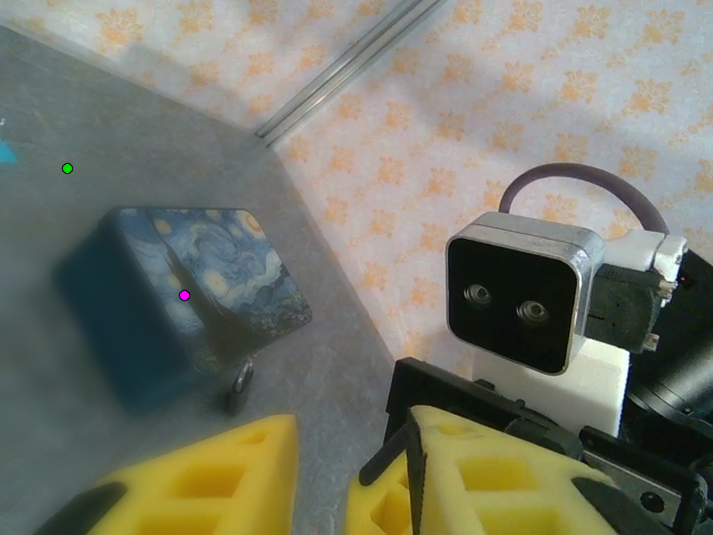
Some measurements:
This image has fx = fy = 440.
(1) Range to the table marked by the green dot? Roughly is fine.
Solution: 37 cm
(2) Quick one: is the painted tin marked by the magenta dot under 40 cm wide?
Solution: yep
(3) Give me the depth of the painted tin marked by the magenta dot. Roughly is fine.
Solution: 29 cm
